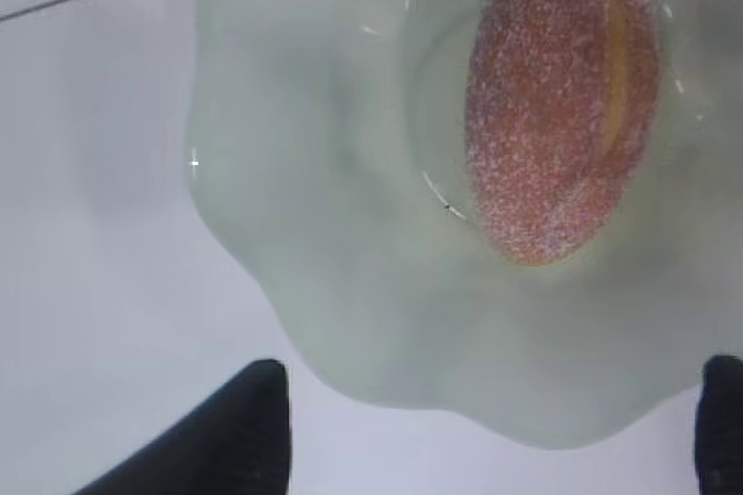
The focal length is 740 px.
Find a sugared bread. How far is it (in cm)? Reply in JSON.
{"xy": [563, 88], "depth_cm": 22.0}
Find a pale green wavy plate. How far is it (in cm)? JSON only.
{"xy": [298, 224], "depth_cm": 24.8}
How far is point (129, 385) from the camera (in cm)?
28.8
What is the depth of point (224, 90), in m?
0.240
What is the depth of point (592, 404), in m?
0.238
